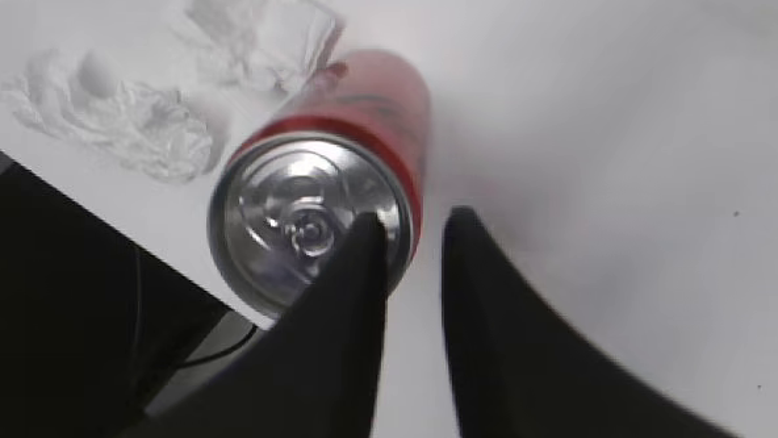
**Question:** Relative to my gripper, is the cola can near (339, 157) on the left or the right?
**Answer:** Left.

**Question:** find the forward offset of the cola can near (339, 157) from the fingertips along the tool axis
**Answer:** About 4.5 centimeters.

